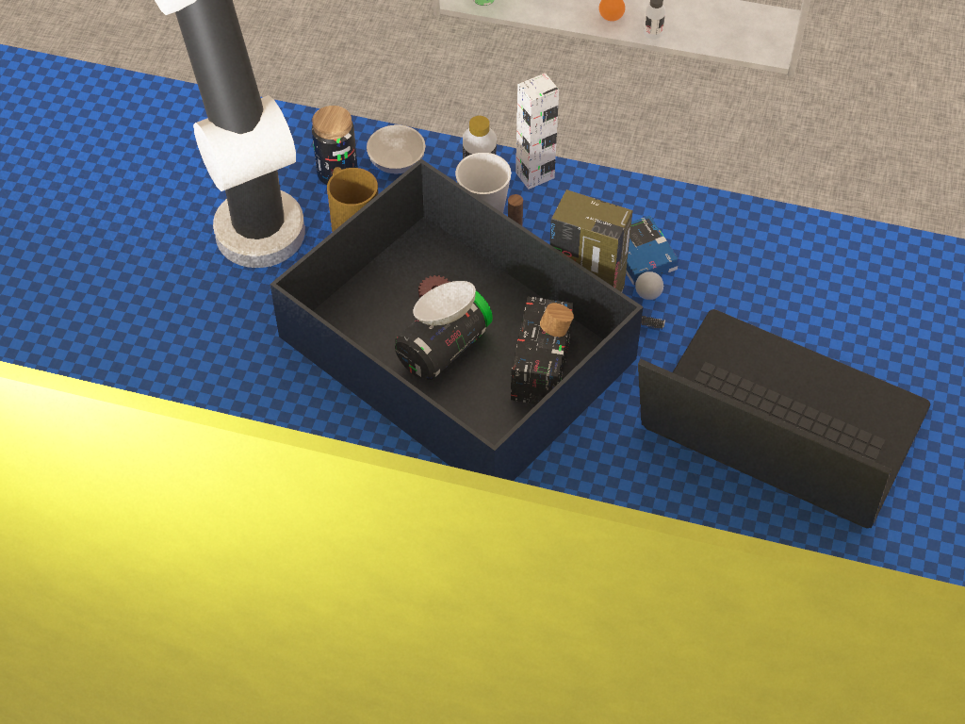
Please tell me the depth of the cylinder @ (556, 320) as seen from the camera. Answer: Along the camera's viewing axis, the cylinder @ (556, 320) is 7.2 feet out.
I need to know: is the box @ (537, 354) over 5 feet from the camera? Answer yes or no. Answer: Yes
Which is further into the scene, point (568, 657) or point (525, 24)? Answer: Out of point (568, 657) and point (525, 24), the one further from the camera is point (525, 24).
